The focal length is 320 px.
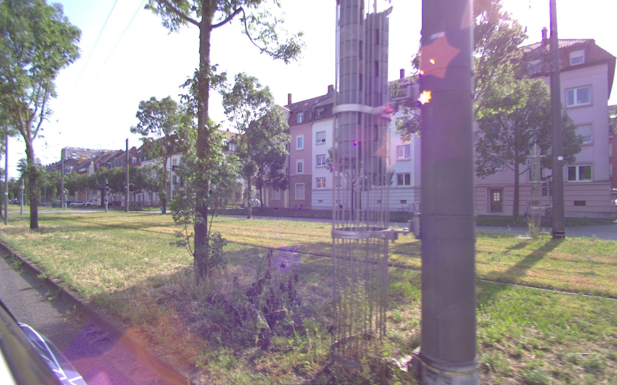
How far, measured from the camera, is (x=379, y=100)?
2.31 meters

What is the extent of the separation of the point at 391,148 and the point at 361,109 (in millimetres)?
36281

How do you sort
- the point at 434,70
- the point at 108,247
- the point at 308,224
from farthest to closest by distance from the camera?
the point at 308,224 > the point at 108,247 > the point at 434,70

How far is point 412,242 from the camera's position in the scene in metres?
9.54

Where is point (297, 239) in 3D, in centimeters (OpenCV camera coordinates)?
(-34, 147, 1031)

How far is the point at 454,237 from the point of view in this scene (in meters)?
11.2

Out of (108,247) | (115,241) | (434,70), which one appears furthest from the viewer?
(115,241)

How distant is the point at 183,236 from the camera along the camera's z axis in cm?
1131

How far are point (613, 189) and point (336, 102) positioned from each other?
32.6m

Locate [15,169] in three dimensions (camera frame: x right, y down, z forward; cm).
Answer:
(-1155, -88, 1249)

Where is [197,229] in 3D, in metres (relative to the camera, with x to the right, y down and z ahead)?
(-5.08, 1.62, 14.56)

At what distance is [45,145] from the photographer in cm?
3095

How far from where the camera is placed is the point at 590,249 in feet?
27.3

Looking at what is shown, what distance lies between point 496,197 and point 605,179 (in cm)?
763

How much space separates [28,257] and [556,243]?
13.9m

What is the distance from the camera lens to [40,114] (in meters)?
14.7

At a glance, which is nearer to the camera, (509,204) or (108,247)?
(108,247)

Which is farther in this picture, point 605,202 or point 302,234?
point 605,202

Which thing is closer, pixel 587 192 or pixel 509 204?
pixel 587 192

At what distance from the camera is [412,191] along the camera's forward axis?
116 feet

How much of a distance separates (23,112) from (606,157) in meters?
37.0

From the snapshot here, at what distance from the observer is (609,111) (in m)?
25.3

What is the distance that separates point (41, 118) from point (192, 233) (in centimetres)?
850
